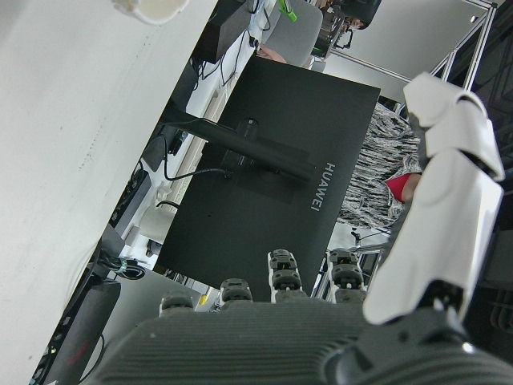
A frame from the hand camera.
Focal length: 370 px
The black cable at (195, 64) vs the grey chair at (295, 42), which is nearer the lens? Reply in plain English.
Going with the black cable.
